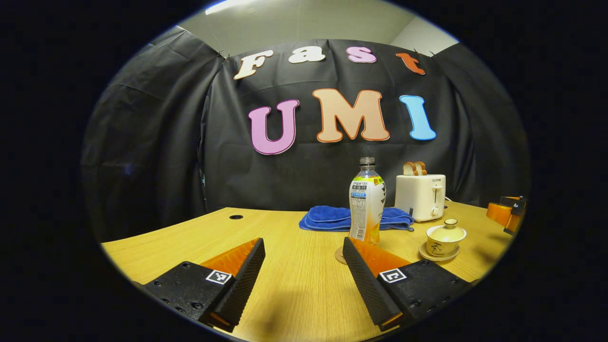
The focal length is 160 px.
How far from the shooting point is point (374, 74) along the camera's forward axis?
73.7 cm

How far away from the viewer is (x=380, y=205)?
23.5 cm

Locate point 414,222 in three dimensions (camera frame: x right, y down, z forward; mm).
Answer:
(374, 192, 399)

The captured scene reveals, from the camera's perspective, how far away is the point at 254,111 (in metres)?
0.823

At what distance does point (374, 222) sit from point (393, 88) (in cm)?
97.3

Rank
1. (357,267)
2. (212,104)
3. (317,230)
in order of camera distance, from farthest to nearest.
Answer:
(212,104) → (317,230) → (357,267)

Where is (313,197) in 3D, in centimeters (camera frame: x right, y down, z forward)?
(4.2, 14.2, 77.8)

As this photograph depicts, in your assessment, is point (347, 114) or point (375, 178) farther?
point (347, 114)

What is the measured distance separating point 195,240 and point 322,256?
1.257 feet

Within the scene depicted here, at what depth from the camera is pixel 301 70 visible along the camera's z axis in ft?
2.568

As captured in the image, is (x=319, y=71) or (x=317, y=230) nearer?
(x=317, y=230)

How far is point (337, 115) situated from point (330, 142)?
0.585ft

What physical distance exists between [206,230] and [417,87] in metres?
1.506

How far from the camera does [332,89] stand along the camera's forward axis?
2.481 ft

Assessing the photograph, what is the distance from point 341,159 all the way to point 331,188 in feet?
0.586

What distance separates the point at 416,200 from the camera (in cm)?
40.2

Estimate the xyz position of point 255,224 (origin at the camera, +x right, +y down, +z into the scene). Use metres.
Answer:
(-0.194, 0.226, 0.533)

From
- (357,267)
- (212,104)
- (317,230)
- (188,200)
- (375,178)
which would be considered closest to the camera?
(357,267)

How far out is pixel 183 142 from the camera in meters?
0.650

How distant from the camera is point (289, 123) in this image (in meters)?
0.789

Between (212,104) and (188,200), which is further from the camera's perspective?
(212,104)

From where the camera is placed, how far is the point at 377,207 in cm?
23.3

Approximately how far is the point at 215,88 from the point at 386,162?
127.7 centimetres
